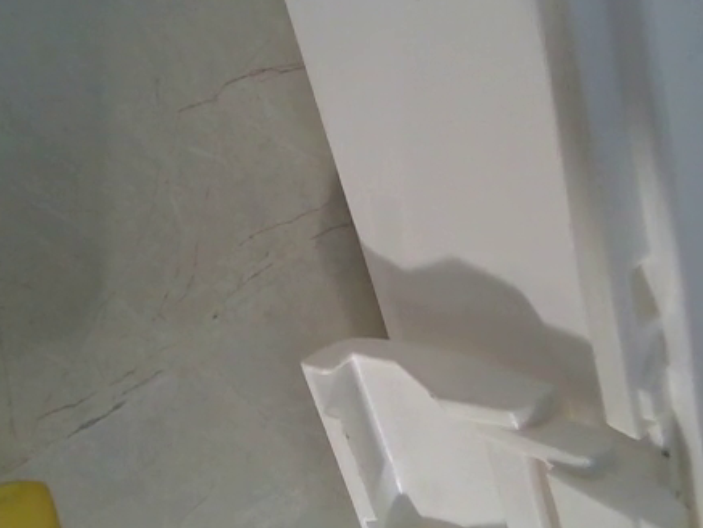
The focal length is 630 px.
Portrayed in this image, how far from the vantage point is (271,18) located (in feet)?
0.372

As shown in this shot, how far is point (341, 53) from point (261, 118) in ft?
0.061

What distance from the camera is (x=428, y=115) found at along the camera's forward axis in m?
0.098

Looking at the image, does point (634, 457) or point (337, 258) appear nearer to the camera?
point (634, 457)

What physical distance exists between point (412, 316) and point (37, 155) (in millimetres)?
68

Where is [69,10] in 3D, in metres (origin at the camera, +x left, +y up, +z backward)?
(0.043, 0.039, -0.098)

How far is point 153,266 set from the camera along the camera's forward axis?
10.8cm

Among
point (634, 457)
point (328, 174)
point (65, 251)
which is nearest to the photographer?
point (634, 457)

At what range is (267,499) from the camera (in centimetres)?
12.4

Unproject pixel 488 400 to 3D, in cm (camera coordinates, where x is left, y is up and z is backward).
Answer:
(-1.9, -1.9, -8.9)

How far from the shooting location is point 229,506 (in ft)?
0.393

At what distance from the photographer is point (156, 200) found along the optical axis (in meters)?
0.107

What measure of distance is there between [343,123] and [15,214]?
0.056 meters

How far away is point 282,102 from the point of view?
116 millimetres

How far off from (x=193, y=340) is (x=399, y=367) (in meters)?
0.037

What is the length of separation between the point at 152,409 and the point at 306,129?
58 millimetres

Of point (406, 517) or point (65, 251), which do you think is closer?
point (65, 251)

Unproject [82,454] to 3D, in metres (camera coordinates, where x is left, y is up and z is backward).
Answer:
(0.045, -0.032, -0.106)

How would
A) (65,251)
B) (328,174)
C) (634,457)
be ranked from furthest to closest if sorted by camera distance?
(328,174), (65,251), (634,457)

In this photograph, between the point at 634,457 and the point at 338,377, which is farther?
the point at 338,377

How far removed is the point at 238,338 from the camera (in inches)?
4.62

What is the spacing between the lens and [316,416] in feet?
0.418

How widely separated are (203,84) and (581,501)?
3.43 inches
